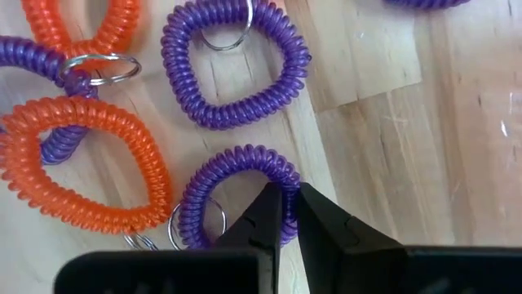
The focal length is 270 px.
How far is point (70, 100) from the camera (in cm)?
8.7
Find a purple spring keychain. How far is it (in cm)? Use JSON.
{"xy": [201, 15], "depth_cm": 9.1}
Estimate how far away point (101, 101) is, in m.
0.091
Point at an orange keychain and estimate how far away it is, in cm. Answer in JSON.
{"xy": [46, 113], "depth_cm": 8.4}
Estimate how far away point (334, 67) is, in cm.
10.1
